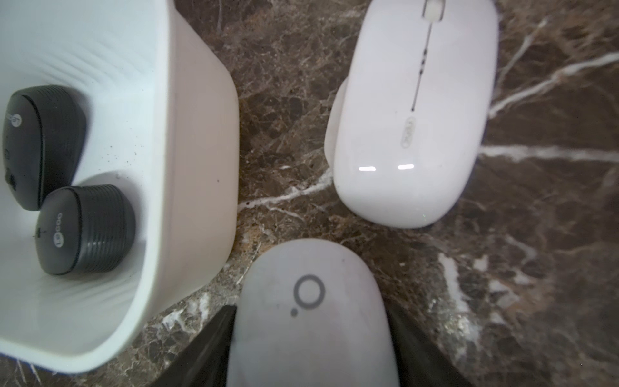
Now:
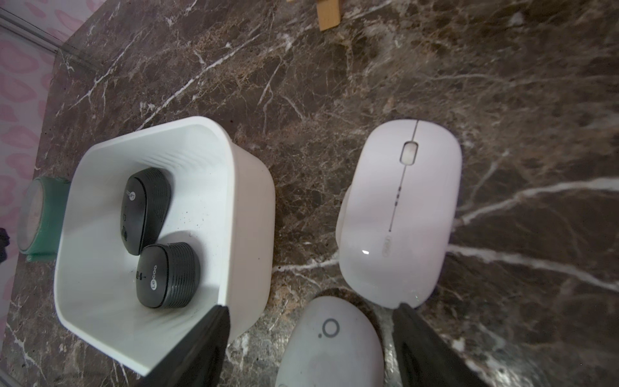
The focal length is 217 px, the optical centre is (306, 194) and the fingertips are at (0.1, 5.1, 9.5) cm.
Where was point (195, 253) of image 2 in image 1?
[125, 197]
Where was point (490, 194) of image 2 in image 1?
[522, 77]
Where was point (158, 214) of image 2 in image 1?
[65, 150]
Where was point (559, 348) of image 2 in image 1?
[599, 249]
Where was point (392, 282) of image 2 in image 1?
[413, 185]
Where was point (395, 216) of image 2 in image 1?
[419, 89]
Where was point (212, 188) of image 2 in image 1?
[147, 108]
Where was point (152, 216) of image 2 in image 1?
[54, 153]
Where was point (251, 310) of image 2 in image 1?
[206, 264]
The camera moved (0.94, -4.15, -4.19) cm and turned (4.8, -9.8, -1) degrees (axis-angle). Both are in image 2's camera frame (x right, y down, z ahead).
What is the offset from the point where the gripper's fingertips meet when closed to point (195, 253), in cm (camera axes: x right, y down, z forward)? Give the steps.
Match in image 1: (125, 197)
Lens distortion: small, but non-square pixels can throw off triangulation
Depth: about 22.0 cm
Right of the camera: about -11.4 cm
Down from the camera: about 5.6 cm
From the fingertips = (right, down, depth) - fingertips = (-11.4, 5.6, 22.0) - (0.1, 5.1, 9.5) = (-11.5, 0.5, 12.5) cm
If I closed now, would that point be between the fingertips? no
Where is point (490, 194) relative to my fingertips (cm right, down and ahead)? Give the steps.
Match in image 1: (522, 77)
Lens distortion: small
Corrected for the turn = (522, 77) rotated by (-4.8, 9.8, 1) degrees = (601, 82)
Parallax in y = 82 - 194 = -112 px
Pixels from centre = 82 - 194 = -112 px
Depth = (focal length * move down - pixels from centre * move ahead) / parallax = (217 * (-4.15) - (-112) * (-4.19)) / (-112) = (-900.55 - 469.28) / (-112) = -1369.83 / (-112) = 12.2 cm
Right of the camera = (x - centre x) * depth / focal length = (490 - 306) * 12.2 / 217 = 10.3 cm
Down from the camera = (y - centre y) * depth / focal length = (194 - 194) * 12.2 / 217 = 0.0 cm
From the fingertips = (right, down, depth) - fingertips = (10.3, 0.0, 12.2) - (0.1, 5.1, 9.5) = (10.2, -5.1, 2.7) cm
If I closed now, would that point be between the fingertips? no
